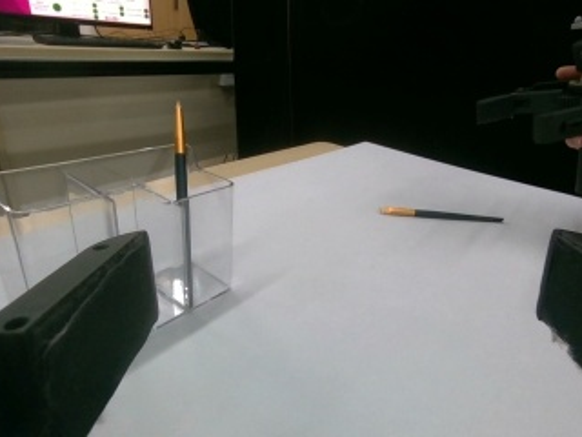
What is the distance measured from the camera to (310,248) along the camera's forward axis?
0.374m

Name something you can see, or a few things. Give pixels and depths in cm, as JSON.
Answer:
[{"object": "box", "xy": [102, 228], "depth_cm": 20.8}]

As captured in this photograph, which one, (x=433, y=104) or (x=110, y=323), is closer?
(x=110, y=323)

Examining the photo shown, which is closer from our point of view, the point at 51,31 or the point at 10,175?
the point at 10,175

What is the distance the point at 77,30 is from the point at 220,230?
1.813m

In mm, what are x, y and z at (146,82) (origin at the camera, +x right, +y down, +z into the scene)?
(-587, -552, 1626)

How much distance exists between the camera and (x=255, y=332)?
26.6 cm

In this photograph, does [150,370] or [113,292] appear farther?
[150,370]

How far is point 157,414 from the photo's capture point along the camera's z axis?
0.679 ft

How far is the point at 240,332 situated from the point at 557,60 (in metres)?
1.190

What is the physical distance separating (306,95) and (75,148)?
0.918m

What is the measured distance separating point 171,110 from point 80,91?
1.300 ft

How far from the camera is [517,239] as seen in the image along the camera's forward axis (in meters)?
0.417

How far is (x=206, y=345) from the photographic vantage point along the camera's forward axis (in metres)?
0.254

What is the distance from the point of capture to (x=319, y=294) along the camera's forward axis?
12.20 inches

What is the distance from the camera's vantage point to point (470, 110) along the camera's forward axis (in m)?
1.233

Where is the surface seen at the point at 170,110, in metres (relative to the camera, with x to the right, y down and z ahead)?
(-0.529, -0.476, 1.753)

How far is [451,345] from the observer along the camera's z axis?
0.265m
